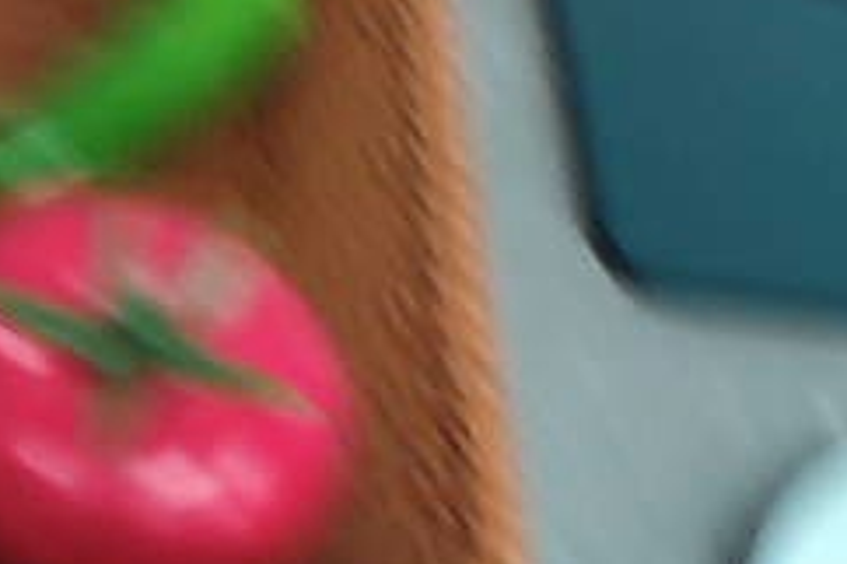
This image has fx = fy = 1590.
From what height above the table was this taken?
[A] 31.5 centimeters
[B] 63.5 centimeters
A
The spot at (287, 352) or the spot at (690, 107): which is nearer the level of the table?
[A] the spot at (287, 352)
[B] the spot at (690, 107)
B
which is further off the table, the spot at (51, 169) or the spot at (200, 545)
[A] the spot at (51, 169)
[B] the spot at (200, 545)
B
